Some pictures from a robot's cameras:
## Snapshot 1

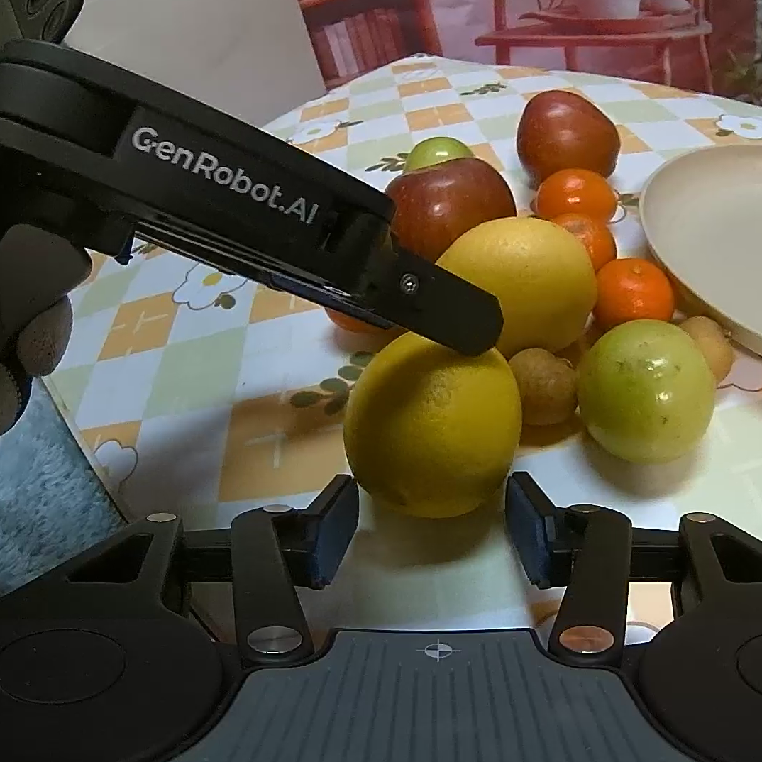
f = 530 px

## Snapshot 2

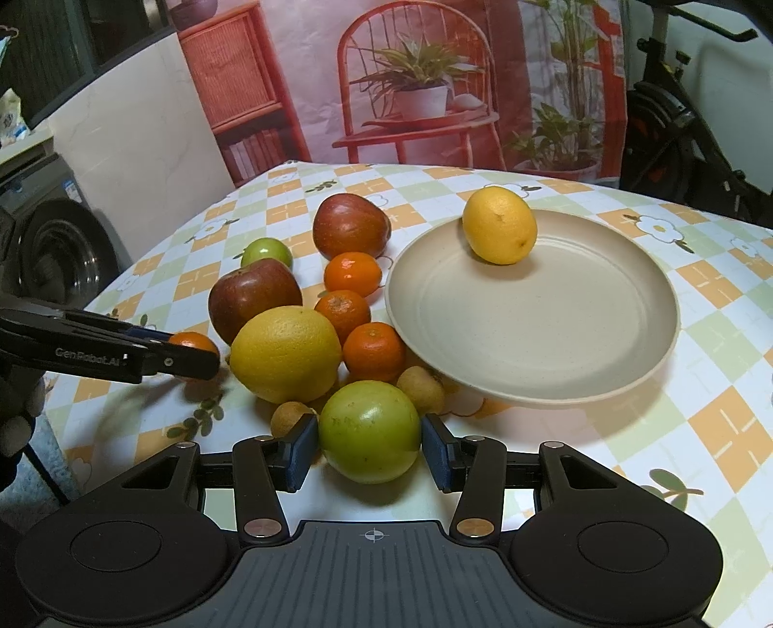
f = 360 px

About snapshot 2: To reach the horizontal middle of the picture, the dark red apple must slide right.
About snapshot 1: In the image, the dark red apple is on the right.
